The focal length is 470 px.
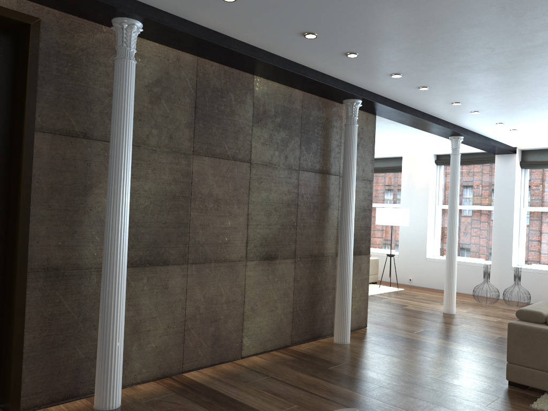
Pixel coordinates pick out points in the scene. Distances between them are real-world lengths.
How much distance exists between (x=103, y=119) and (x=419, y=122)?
15.2 feet

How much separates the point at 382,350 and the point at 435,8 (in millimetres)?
3658

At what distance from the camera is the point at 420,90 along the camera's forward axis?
18.0ft

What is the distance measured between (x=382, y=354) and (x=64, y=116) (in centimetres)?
398

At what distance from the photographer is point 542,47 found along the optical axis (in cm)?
400

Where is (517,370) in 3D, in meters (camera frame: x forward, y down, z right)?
(4.34, 1.51, 2.23)

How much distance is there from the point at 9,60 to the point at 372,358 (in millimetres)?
4330

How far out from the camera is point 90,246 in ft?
12.1

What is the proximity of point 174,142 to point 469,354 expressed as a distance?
13.2ft

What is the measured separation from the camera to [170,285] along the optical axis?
4211 mm

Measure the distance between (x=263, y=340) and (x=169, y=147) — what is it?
7.48ft

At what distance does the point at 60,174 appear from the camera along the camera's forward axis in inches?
138

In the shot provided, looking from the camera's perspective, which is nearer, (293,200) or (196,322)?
(196,322)

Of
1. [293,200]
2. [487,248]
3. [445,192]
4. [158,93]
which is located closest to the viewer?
[158,93]

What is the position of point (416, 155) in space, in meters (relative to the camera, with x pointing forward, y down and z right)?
(10.83, -1.14, 3.25)

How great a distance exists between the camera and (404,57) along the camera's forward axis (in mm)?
4393

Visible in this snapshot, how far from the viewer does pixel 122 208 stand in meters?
3.53

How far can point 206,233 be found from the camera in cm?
448

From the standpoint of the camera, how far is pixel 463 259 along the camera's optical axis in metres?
10.3

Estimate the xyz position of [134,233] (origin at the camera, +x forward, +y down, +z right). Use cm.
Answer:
(394, 23, -116)

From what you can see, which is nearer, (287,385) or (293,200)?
(287,385)

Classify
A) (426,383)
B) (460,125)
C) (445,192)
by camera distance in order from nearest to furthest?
1. (426,383)
2. (460,125)
3. (445,192)

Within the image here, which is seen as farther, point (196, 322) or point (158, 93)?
point (196, 322)
